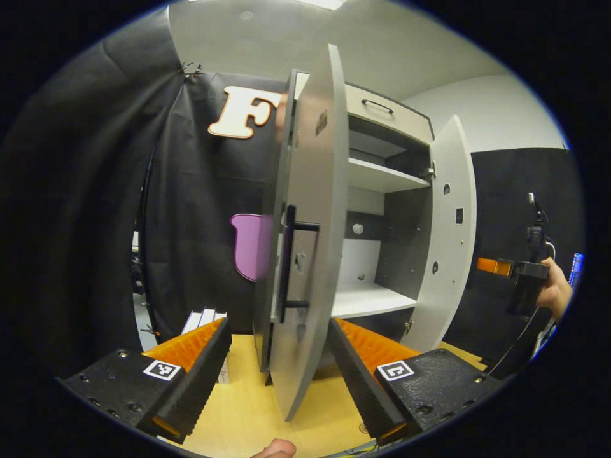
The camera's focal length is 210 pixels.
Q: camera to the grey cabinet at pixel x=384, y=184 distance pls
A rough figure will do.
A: 678 mm
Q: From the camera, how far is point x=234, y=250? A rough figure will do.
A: 712 mm
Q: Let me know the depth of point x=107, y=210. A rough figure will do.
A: 369 mm
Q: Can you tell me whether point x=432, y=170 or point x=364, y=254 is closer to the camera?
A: Point x=432, y=170
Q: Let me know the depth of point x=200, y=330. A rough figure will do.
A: 108 mm
